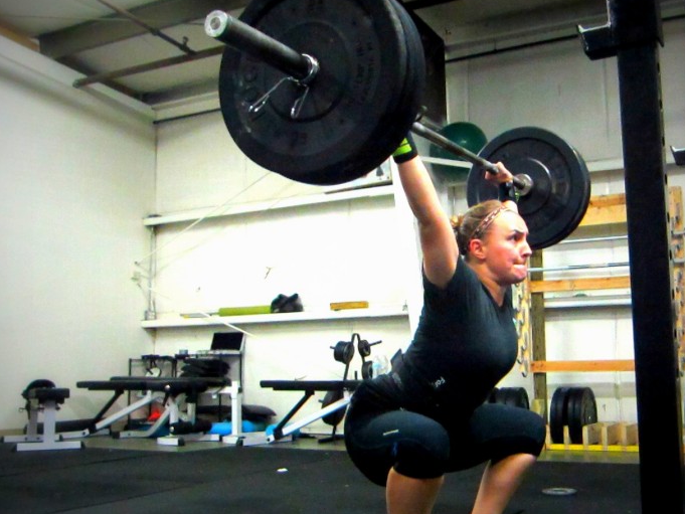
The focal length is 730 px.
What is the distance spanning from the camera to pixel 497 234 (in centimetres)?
180

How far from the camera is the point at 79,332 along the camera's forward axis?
6.80m

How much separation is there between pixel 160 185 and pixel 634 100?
705 cm

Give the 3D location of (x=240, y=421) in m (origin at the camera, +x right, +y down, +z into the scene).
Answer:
(-0.81, 1.32, 5.88)

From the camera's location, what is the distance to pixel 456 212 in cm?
607

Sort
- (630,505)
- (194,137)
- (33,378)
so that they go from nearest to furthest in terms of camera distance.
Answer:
(630,505) < (33,378) < (194,137)

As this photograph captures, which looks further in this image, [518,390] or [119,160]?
[119,160]

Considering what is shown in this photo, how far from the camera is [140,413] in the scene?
733 centimetres

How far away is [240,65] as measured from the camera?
1511mm

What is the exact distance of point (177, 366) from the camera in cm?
720

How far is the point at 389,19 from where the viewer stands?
1278 mm

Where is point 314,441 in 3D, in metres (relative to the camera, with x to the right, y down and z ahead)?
(-0.22, 1.44, 5.72)

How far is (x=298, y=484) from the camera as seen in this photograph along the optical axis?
3428 millimetres

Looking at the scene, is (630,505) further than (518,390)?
No

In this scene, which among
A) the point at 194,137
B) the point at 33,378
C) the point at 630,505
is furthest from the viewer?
the point at 194,137

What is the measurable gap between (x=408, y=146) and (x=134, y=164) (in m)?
6.54

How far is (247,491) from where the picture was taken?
10.7 ft

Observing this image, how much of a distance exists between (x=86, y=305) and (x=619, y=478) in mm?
5128

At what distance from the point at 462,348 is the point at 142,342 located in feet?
20.7

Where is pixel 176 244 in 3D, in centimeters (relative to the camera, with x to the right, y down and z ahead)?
(-168, -12, 753)

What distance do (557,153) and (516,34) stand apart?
12.5ft

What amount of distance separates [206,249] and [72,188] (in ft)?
4.41
